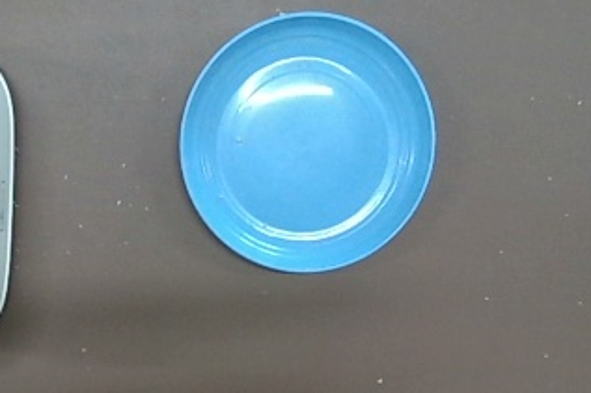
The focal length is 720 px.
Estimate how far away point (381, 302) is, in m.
0.612
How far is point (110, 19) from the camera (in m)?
0.555
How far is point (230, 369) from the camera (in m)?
0.620
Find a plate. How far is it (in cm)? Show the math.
Pixel: (306, 125)
Edge pixels: (307, 13), (307, 271)
Apparent size = 271 - 13 = 258 px
True size ≈ 19.6 cm
Depth = focal length * true size / apparent size = 720 * 19.6 / 258 = 54.7 cm
